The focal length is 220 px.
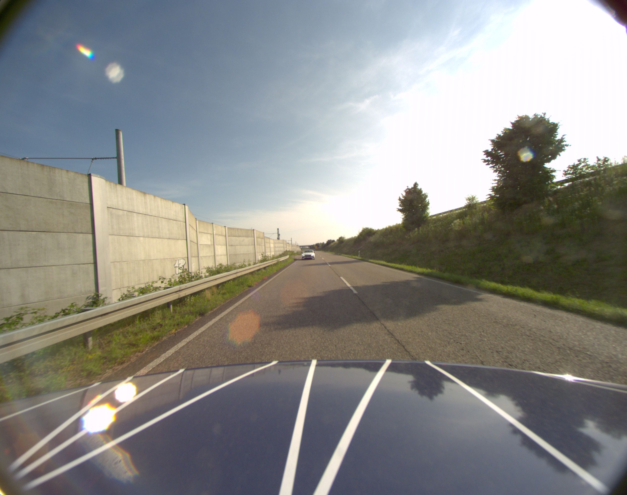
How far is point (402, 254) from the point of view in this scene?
874 inches

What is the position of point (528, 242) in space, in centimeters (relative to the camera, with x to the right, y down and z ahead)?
(1028, -35, 1060)

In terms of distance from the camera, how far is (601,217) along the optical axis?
8472 millimetres

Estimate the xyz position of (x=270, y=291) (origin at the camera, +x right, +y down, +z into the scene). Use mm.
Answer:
(-1794, 1667, 8922)

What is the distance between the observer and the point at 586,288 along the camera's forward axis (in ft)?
21.7

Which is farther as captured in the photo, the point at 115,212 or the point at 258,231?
the point at 258,231

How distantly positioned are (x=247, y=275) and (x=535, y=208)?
1660 cm

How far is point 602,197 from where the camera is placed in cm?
928

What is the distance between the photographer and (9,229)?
5.87m

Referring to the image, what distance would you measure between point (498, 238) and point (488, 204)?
6.73 meters

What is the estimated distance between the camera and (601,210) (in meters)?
8.72

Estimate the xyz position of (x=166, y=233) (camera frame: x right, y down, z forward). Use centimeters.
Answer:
(-743, -84, 1103)

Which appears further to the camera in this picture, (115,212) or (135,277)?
(135,277)

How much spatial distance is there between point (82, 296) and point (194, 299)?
373cm

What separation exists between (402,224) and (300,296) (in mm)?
31991

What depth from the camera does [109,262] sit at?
26.1 feet

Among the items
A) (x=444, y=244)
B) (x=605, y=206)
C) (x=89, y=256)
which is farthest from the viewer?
(x=444, y=244)

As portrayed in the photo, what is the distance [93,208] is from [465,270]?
1641cm

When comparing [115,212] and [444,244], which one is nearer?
[115,212]

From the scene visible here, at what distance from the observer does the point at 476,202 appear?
20.9 m

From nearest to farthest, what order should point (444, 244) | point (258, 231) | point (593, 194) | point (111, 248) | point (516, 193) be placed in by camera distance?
point (111, 248)
point (593, 194)
point (516, 193)
point (444, 244)
point (258, 231)

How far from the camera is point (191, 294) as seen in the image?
235 inches

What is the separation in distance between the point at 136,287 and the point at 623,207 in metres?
19.2
